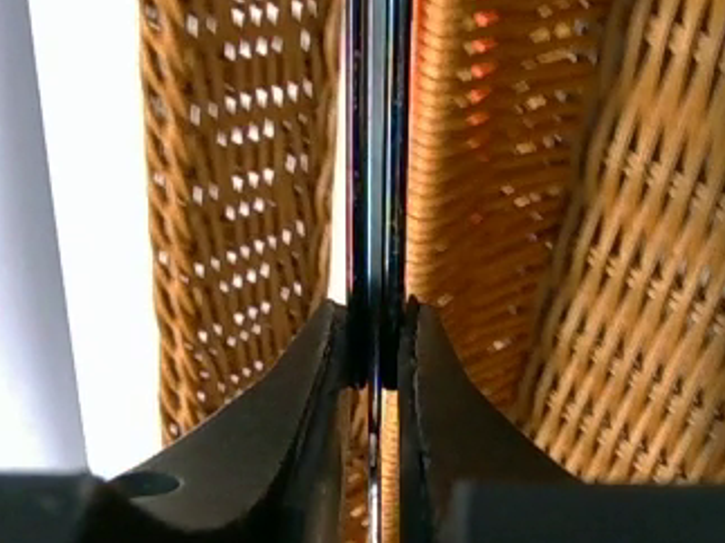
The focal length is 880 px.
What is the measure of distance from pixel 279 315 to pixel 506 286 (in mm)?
115

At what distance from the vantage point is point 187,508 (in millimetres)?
70

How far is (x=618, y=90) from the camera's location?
0.19 m

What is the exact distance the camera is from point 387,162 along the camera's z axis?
123mm

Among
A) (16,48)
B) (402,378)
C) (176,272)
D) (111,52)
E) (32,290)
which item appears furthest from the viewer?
(32,290)

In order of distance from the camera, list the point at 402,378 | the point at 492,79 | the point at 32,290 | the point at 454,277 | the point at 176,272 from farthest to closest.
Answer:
the point at 32,290
the point at 176,272
the point at 454,277
the point at 492,79
the point at 402,378

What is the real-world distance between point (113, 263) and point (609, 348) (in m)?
0.31

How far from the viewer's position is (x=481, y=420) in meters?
0.10

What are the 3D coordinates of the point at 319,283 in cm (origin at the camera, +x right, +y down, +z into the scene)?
(-1.5, 0.4, 31.1)

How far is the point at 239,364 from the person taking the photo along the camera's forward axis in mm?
311

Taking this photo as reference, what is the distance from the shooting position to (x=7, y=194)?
1.651 ft

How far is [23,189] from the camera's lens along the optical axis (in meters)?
0.51

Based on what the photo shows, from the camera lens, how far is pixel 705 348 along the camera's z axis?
20.3 cm

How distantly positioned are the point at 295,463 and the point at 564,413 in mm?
174

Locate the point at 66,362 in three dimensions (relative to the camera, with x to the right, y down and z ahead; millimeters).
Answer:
(-192, 59, 589)

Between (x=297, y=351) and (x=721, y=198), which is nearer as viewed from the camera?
(x=297, y=351)

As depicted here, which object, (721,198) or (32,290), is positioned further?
(32,290)

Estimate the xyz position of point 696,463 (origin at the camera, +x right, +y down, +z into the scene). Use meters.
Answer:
(0.083, 0.048, 0.216)

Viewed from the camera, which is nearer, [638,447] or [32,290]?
[638,447]

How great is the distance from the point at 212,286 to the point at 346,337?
160mm

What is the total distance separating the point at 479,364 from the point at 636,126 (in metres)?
0.07

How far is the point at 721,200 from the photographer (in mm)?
186

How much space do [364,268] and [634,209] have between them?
96 millimetres
